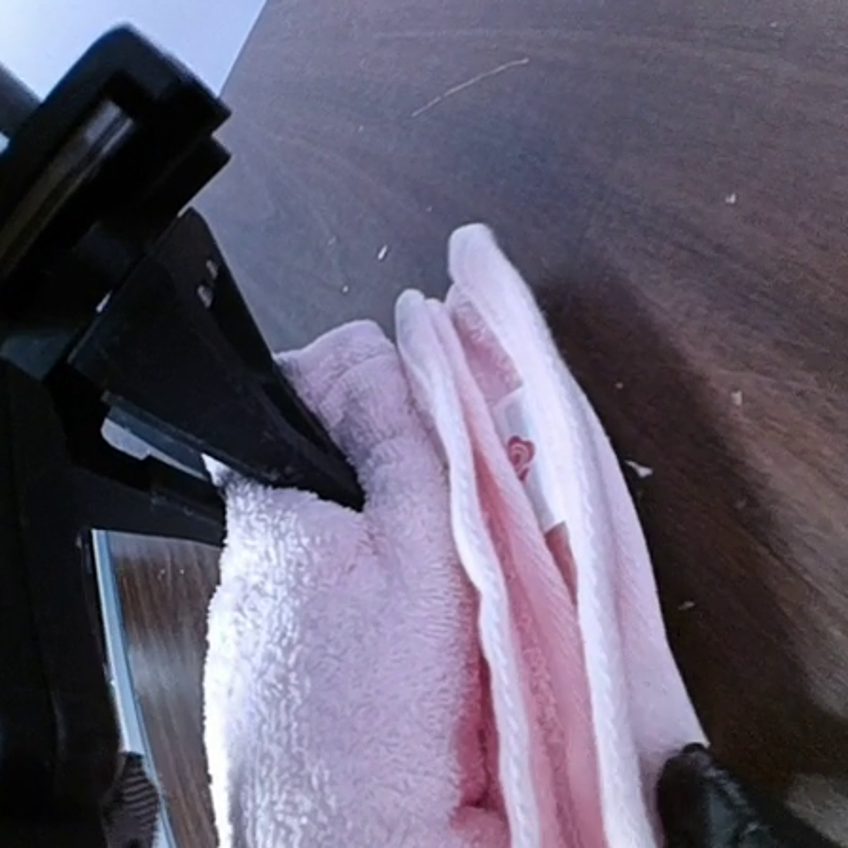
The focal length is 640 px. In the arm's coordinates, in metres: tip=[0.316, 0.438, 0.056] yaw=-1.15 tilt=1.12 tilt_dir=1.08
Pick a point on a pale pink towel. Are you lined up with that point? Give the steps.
Pale pink towel: at (345, 689)
Where the gripper would land if it went straight down: (409, 794)
Gap right in the image ≈ -0.003 m
Gap up in the image ≈ 0.017 m
Image right, in the arm's axes = (cos(yaw), sin(yaw)) = (cos(-1.15), sin(-1.15)) = (0.408, -0.913)
Image up, in the arm's axes = (-sin(yaw), cos(yaw)) = (0.913, 0.408)
Move = gap right × image right + gap up × image up = -0.003 × (0.408, -0.913) + 0.017 × (0.913, 0.408) = (0.014, 0.010) m
Goal = tip + move = (0.316, 0.438) + (0.014, 0.010) = (0.330, 0.448) m
Distance to move = √(0.014² + 0.010²) = 0.017 m
Lined up (within 0.02 m)? 0.017 < 0.02, so yes
